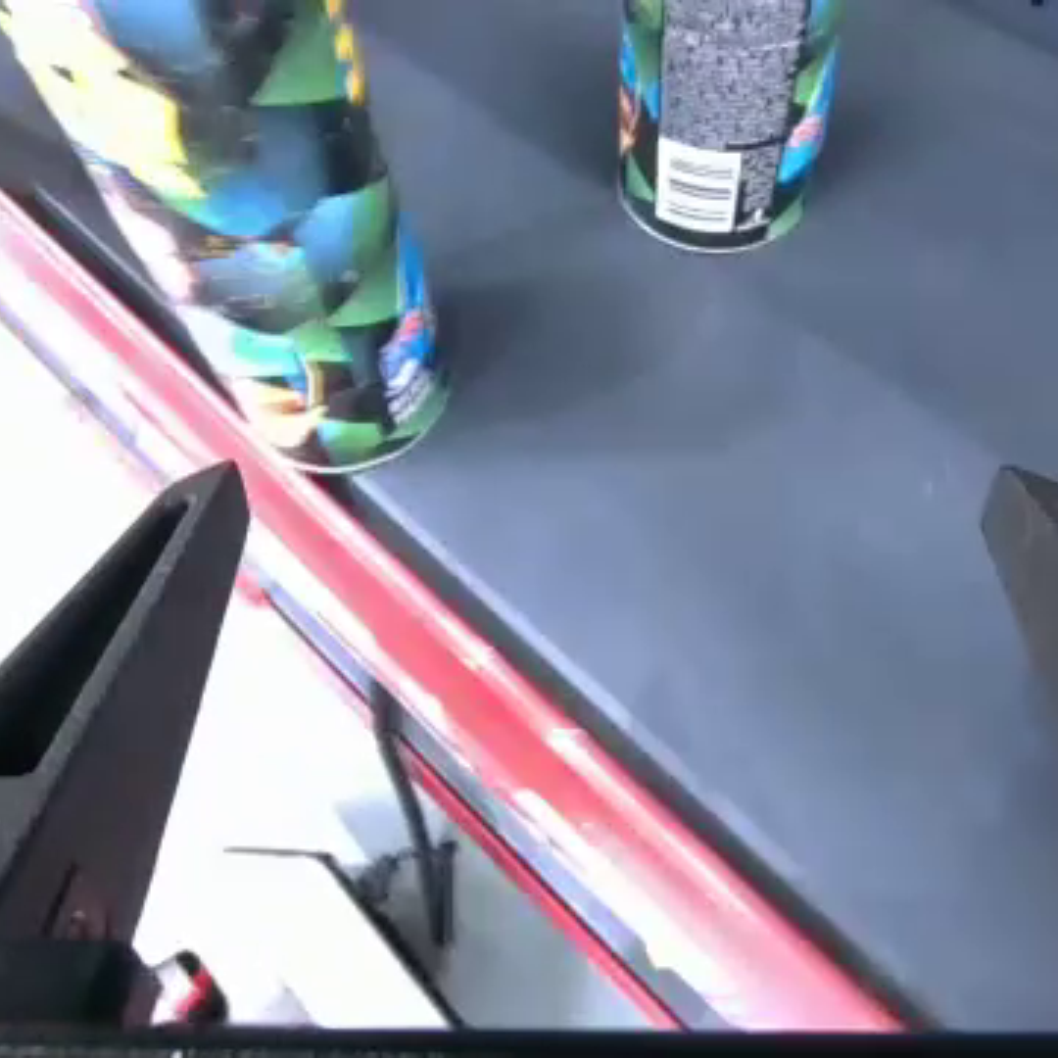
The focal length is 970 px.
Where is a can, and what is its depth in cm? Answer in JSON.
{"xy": [727, 60], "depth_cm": 24.5}
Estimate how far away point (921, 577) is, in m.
0.251
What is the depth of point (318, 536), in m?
0.284
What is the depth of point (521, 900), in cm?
107.8
